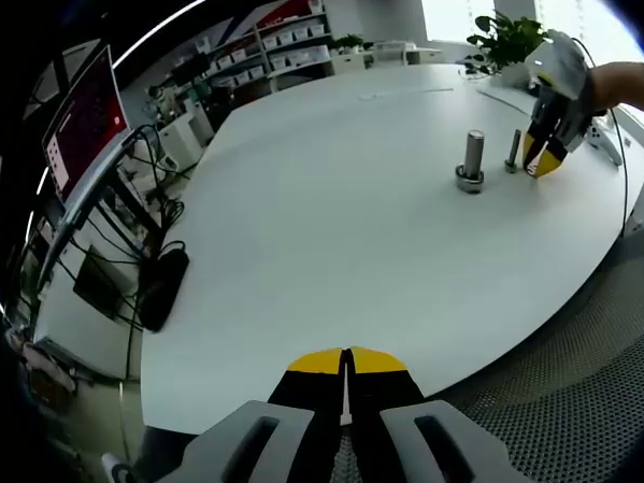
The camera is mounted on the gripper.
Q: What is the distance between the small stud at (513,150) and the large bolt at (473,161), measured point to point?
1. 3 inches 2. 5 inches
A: 1
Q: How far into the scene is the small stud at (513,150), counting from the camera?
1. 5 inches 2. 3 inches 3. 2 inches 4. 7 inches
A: 4
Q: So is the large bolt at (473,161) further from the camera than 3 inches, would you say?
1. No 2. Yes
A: 2
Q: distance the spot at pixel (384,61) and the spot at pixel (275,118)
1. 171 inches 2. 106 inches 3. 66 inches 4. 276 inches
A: 2
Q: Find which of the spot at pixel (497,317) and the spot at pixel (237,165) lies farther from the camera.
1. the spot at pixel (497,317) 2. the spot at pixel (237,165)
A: 2
